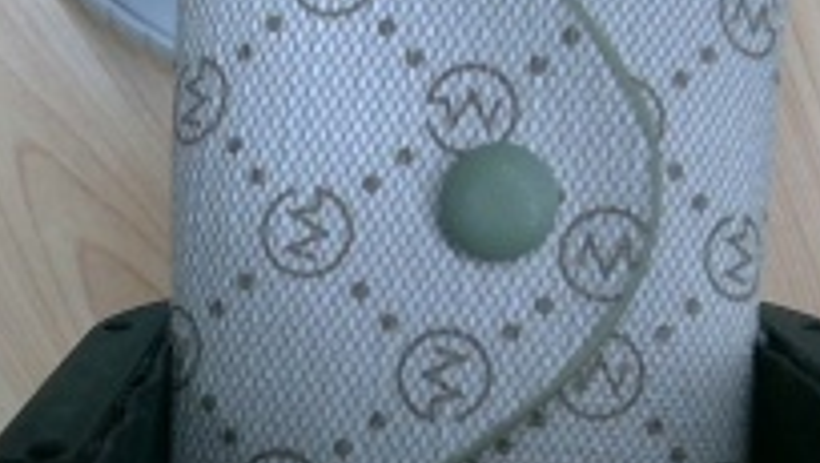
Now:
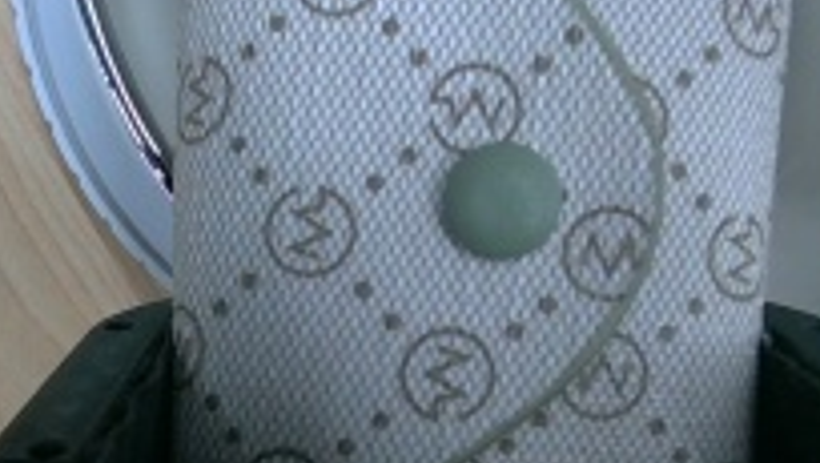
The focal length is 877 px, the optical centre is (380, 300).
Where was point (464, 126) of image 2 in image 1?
moved
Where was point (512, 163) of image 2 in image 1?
moved
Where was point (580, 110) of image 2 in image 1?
moved
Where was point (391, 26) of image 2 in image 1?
moved
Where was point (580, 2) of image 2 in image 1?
moved
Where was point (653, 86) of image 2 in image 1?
moved
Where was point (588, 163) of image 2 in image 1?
moved
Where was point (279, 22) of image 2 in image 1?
moved
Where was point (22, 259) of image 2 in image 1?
out of view
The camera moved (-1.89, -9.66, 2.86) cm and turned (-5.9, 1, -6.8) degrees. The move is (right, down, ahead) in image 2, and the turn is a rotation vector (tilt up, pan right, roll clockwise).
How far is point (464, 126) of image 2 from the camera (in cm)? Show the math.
In image 1: it moved, so can't triangulate
Depth ≈ 7.9 cm
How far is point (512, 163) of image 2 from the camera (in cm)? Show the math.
In image 1: it moved, so can't triangulate
Depth ≈ 7.8 cm
